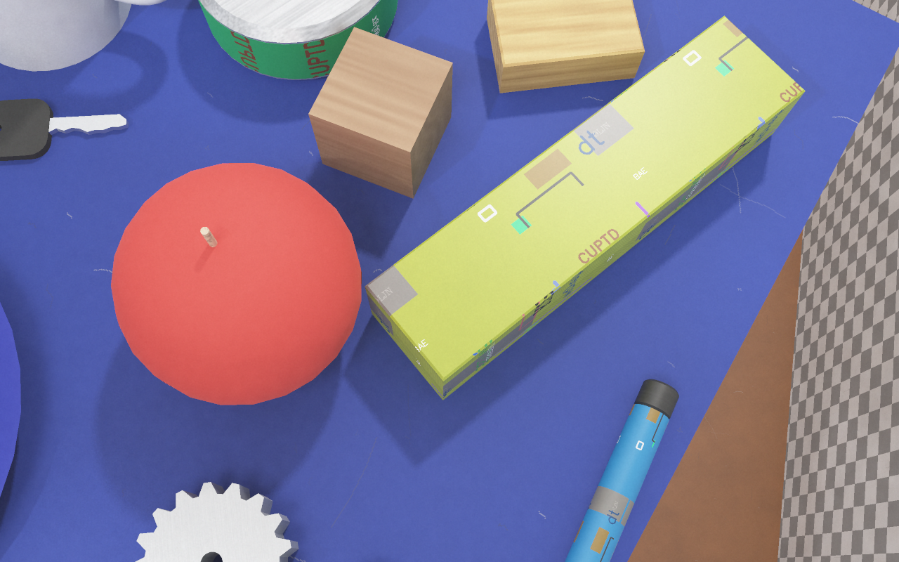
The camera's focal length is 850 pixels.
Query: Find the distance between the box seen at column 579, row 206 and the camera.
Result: 31.2 cm or so.
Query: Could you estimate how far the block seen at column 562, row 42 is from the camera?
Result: 35.0 cm.
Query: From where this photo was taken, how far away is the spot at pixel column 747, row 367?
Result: Maybe 105.8 cm.
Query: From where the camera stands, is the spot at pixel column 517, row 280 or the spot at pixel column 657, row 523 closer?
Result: The spot at pixel column 517, row 280, by the look of it.
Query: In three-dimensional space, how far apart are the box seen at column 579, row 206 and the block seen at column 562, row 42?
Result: Close to 8.1 cm.
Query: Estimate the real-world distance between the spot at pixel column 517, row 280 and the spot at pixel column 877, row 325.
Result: 68.1 cm
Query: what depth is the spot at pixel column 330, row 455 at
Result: Maybe 31.7 cm.
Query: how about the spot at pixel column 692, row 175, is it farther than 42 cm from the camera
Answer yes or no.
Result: no
